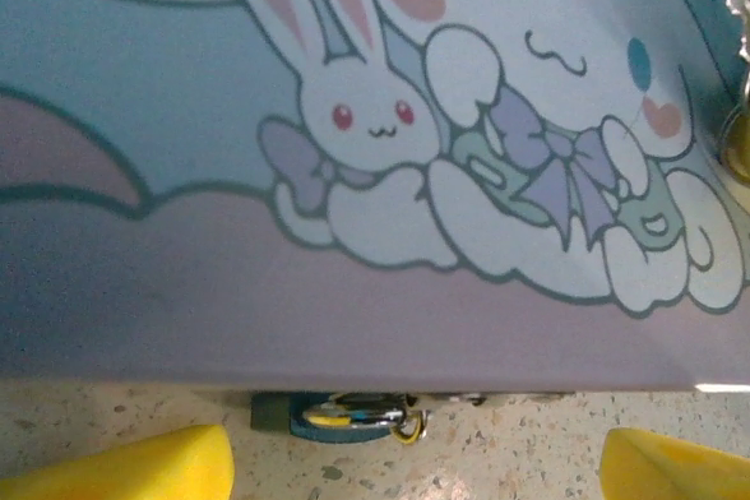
Moving your eyes downward from the top of the picture, which do you hit first: the key seen at (744,4) or the dark blue-grey padlock seen at (334,415)?
the key
After img = np.fliplr(img), which side of the dark blue-grey padlock seen at (334,415) is the key seen at (744,4) on, right or left?
left
If the image were rotated 90 degrees clockwise, would the dark blue-grey padlock seen at (334,415) be above or below the key seen at (744,4)?
above
Suppose a camera move to centre the pastel cartoon tin seen at (191,285) is too large. Which side of centre will the pastel cartoon tin seen at (191,285) end up on, right or left?
right
Calling sorted(objects, key=lambda o: o.y) on pixel coordinates with y pointing down, which is last, the dark blue-grey padlock seen at (334,415) or the key seen at (744,4)?
the dark blue-grey padlock
